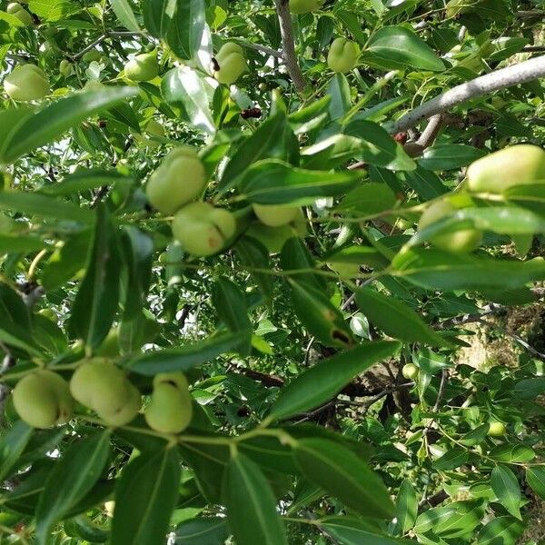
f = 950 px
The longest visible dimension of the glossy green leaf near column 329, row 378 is 2.3 inches.
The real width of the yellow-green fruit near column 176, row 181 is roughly 1.1 inches.
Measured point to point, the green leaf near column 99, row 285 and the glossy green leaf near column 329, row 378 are 3.9 inches apart.
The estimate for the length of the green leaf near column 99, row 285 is 2.1 inches.
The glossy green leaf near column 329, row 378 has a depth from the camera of 15.4 inches.
